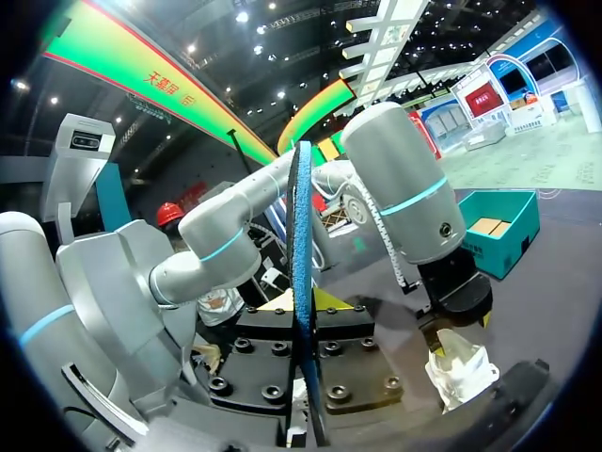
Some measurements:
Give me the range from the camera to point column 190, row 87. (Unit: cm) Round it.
About 408 centimetres from the camera.
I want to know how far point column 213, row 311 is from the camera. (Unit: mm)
Point column 213, row 311 sits about 1176 millimetres away.
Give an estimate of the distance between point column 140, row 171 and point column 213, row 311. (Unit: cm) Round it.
I'd say 772 centimetres.
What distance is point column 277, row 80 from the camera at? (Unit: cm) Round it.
Close to 553 centimetres.
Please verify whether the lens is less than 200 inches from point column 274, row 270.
Yes
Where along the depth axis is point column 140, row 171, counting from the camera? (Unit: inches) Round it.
The depth is 223 inches.
